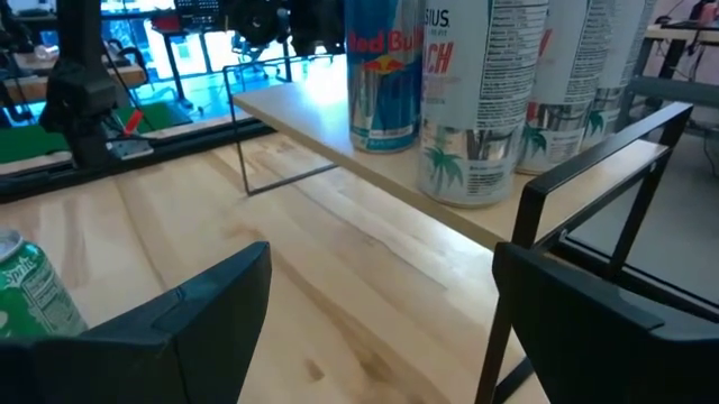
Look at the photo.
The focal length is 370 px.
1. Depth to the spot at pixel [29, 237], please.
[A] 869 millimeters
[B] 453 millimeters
B
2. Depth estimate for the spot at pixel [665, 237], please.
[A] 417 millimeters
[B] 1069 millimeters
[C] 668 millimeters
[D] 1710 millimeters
D
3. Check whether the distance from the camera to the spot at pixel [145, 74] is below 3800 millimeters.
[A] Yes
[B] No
A
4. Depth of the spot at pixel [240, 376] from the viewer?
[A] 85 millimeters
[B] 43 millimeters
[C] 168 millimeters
A
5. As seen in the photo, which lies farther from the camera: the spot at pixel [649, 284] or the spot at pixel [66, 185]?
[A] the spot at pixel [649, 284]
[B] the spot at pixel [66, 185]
B
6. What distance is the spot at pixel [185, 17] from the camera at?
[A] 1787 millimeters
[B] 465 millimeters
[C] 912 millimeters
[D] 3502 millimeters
D
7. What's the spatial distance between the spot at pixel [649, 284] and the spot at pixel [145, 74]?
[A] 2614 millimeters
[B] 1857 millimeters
B
